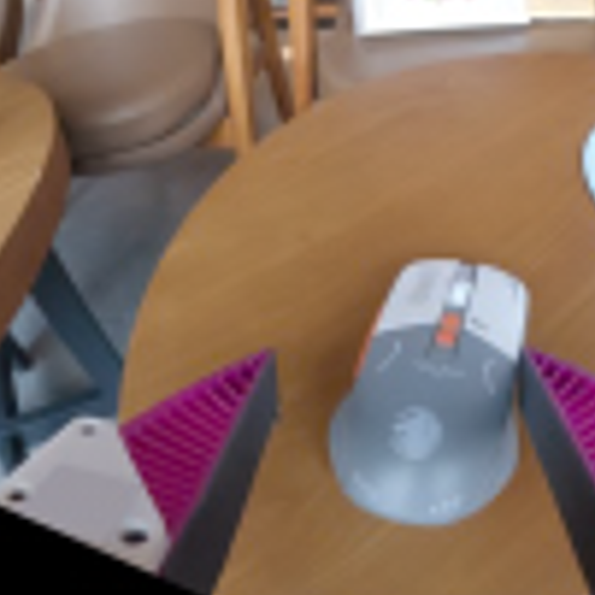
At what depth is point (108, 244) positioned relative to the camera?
45.42 inches

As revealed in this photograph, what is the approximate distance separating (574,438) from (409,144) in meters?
0.27

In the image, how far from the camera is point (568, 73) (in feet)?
1.25

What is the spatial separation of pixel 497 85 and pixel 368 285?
0.787 ft

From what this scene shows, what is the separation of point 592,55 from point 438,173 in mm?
258

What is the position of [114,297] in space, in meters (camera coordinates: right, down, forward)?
(-0.386, 0.018, 1.046)

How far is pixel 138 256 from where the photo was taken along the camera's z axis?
43.99 inches

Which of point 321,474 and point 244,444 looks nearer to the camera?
point 244,444

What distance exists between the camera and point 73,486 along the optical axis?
0.302 feet

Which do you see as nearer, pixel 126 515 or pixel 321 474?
pixel 126 515

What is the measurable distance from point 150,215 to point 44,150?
843 mm

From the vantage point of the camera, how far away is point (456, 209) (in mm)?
287

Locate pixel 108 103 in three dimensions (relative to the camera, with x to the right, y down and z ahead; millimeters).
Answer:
(-270, -247, 643)

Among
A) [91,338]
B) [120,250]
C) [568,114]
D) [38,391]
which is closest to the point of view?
[568,114]

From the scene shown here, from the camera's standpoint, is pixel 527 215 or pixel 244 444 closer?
pixel 244 444

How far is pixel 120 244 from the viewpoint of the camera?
1152 millimetres

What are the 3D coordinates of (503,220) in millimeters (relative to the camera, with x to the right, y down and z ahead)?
(117, -41, 277)

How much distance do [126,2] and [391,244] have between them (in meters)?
0.91

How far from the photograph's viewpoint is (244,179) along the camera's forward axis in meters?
0.33

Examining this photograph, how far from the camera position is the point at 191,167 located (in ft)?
4.31

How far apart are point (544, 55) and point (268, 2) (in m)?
0.83

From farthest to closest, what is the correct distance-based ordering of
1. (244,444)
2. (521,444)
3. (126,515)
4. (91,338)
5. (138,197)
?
(138,197), (91,338), (521,444), (244,444), (126,515)

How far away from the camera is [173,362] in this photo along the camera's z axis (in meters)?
0.24
